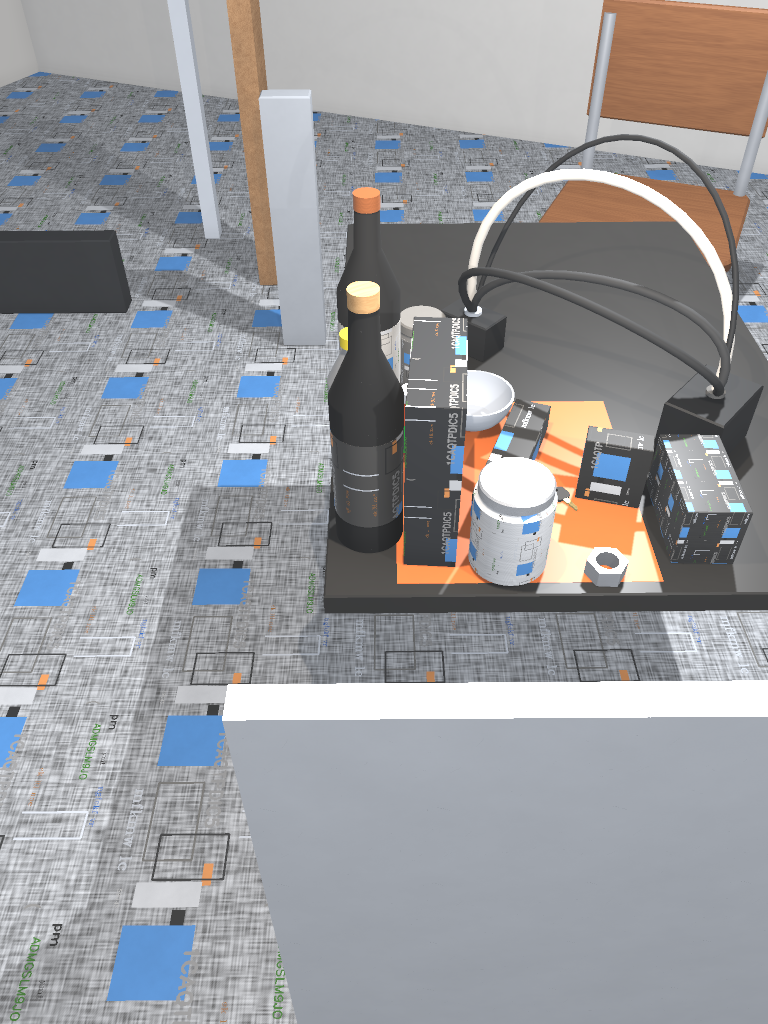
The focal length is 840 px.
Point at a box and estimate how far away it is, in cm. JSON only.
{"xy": [434, 440], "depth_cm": 79.3}
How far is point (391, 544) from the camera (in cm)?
93.1
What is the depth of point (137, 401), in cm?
221.6
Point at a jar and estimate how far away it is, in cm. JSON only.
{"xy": [512, 520], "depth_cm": 82.1}
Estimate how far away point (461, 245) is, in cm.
148.3
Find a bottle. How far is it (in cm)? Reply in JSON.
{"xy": [366, 432], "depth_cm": 81.2}
